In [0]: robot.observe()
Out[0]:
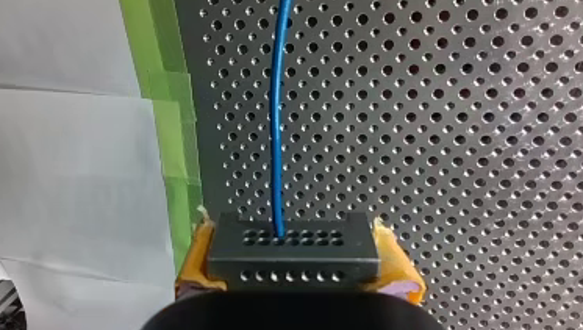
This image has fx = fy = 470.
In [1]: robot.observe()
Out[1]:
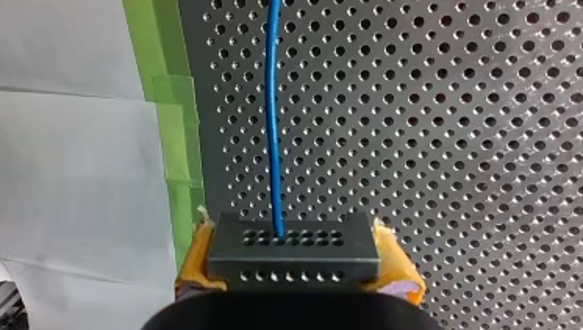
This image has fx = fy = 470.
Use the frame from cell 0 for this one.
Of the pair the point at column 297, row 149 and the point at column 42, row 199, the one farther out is the point at column 42, row 199.
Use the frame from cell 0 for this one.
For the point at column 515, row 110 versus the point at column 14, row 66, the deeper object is the point at column 14, row 66.
